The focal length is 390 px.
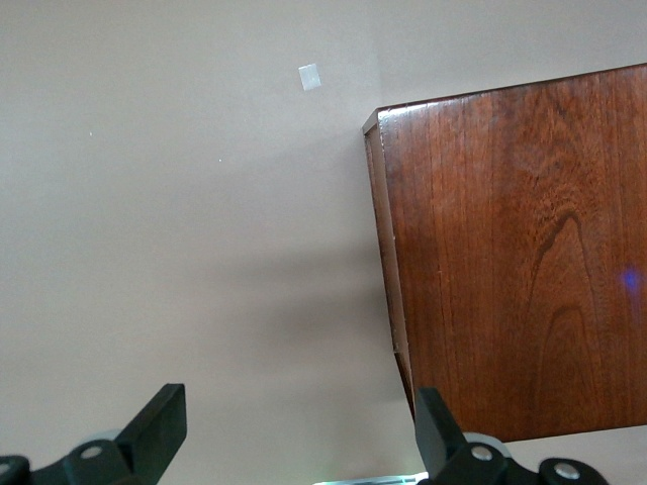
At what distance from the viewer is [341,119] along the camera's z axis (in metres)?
0.53

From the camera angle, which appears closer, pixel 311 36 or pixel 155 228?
pixel 311 36

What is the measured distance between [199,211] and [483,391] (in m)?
0.43

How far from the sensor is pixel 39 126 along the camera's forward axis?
0.54 m

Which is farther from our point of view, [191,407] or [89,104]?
[191,407]

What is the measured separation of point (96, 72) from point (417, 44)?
42.8 centimetres

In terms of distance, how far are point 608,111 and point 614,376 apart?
25.0 centimetres

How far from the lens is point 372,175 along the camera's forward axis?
1.740 ft

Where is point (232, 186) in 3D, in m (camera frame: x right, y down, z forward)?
(-0.133, -0.085, 0.551)

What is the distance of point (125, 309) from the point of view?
593 mm

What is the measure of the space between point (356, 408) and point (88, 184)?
1.719 ft

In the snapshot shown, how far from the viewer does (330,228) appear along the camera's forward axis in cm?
56.2

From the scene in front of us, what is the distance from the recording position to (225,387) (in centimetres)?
61.8

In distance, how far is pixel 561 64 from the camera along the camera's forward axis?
0.51 metres

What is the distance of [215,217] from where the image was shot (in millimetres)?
561

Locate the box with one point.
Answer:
(515,264)

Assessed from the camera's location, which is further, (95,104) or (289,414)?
(289,414)

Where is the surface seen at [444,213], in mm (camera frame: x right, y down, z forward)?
(104, -29, 345)
